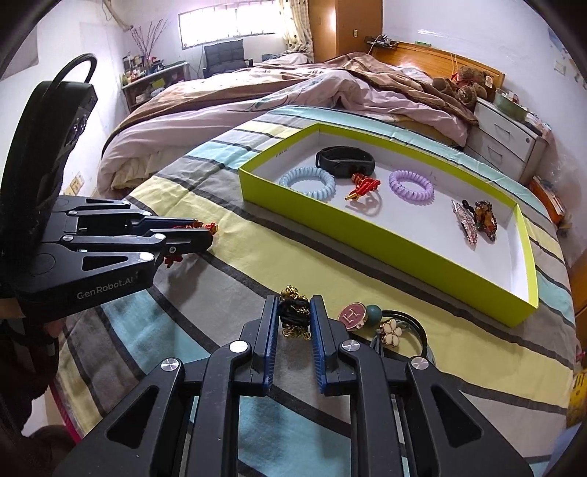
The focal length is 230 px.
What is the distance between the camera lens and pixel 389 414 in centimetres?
4.6

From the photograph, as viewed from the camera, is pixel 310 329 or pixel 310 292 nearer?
pixel 310 329

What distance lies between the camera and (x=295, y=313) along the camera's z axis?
0.385 feet

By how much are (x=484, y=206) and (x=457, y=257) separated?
7.3 centimetres

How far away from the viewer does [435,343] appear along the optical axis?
0.12 m

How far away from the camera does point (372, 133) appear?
316 mm

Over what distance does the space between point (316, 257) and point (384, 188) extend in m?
0.12

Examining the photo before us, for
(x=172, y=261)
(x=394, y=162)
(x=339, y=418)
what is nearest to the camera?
(x=339, y=418)

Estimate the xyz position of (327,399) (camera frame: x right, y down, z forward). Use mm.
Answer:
(20, 85, 103)

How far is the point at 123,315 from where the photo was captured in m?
0.13

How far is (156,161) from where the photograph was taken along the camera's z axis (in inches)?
22.95

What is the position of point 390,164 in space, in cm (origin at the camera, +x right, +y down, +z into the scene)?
(12.0, -9.9, 24.3)

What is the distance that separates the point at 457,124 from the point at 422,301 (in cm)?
115.3

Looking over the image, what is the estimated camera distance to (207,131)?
1.858ft

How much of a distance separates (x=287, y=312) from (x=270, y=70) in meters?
1.83

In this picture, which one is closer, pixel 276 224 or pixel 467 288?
pixel 467 288

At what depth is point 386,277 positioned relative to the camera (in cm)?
15.2
